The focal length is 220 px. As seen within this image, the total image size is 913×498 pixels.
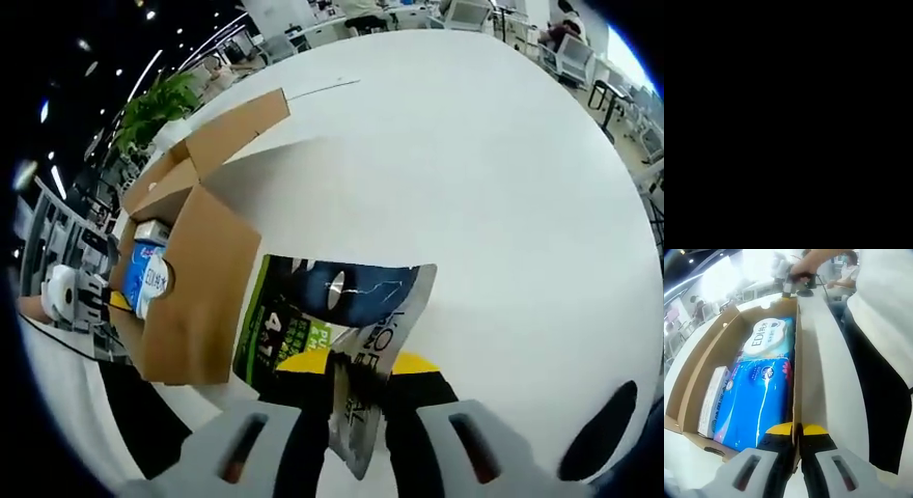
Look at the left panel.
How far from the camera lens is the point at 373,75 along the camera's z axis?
0.975 ft

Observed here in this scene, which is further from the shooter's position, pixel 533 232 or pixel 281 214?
pixel 281 214

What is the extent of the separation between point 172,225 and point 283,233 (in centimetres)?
17.3

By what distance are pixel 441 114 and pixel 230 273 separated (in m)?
0.283

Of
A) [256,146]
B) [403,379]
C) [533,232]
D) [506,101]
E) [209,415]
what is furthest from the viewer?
[256,146]

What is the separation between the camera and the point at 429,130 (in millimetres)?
199

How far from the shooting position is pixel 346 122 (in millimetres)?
247

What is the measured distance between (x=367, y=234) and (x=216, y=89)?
3608 millimetres

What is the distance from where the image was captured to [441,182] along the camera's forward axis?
6.67 inches

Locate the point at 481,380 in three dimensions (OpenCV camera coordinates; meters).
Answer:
(0.084, 0.081, 0.104)

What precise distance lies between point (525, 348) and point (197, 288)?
236 millimetres

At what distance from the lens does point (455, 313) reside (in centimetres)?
12.8

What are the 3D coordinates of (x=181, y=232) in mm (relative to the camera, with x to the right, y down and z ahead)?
(-118, -15, 120)

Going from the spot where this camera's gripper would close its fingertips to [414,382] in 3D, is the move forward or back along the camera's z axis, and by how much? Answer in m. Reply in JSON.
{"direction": "back", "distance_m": 0.052}

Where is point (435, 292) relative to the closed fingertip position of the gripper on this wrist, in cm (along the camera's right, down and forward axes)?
(4.6, -3.0, 1.0)

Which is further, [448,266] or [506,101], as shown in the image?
[506,101]

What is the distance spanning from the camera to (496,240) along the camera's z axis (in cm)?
13.6

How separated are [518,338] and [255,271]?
223mm

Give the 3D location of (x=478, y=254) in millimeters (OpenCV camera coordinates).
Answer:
(92, 0, 137)

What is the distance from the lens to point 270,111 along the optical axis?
186 mm

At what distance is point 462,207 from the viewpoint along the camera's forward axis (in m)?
0.155

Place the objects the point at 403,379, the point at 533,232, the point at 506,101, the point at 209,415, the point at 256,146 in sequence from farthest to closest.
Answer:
the point at 256,146 → the point at 506,101 → the point at 209,415 → the point at 533,232 → the point at 403,379

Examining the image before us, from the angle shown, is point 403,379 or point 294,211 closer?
point 403,379

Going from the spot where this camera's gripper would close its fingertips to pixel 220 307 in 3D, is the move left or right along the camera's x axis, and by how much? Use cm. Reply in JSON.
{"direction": "left", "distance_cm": 11.8}

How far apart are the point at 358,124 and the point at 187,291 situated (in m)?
0.250

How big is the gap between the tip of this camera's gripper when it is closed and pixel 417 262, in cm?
6.5

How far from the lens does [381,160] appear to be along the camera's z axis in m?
0.199
